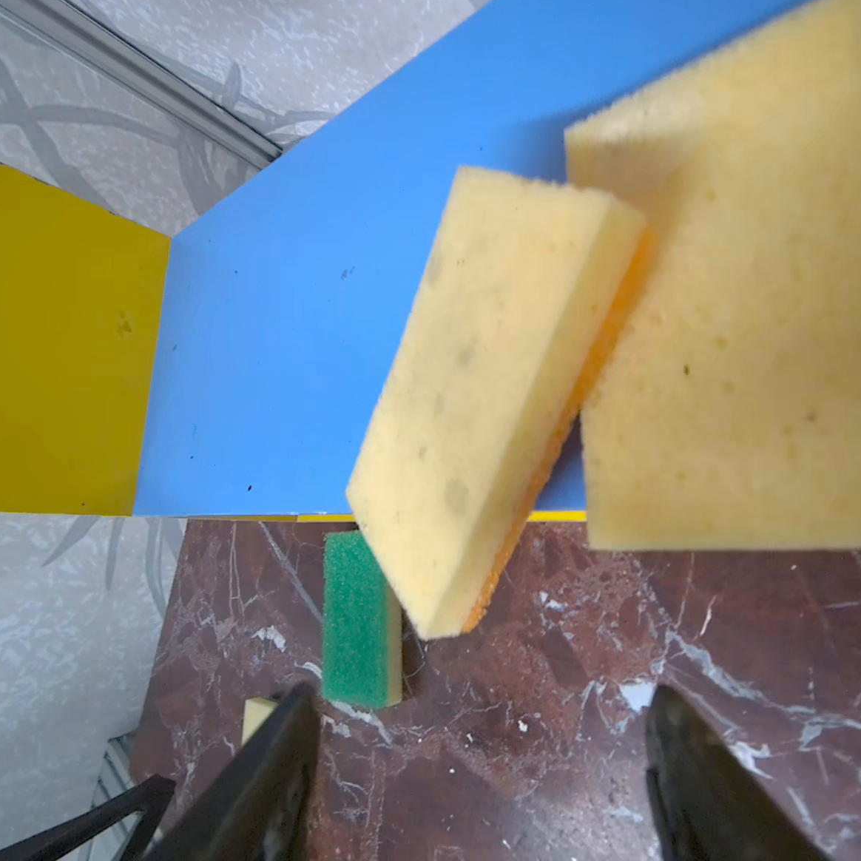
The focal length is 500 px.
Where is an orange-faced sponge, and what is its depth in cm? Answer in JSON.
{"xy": [490, 388], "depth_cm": 13.1}
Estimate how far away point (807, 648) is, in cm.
22.8
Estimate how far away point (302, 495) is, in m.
0.235
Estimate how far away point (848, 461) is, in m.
0.098
